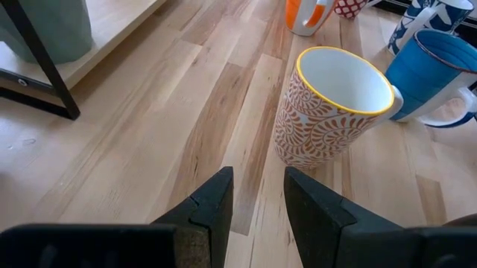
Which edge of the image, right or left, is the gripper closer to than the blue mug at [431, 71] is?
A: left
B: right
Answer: A: left
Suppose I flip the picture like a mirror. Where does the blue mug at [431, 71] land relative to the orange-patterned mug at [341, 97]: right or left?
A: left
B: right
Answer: A: left
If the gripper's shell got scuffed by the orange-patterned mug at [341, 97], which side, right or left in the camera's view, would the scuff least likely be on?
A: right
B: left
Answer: B: left
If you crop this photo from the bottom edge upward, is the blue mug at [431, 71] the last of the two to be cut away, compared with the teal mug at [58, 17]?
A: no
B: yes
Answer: A: no
